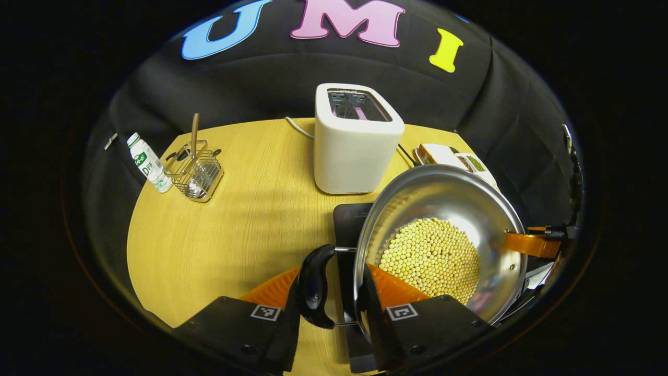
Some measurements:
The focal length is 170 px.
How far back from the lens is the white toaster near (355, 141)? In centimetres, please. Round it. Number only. 20
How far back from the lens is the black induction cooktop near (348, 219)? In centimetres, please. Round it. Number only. 22
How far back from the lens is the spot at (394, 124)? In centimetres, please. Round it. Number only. 19
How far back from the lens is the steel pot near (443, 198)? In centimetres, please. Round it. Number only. 20
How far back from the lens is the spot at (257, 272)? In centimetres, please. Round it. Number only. 21
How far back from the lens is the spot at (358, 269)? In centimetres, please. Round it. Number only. 11
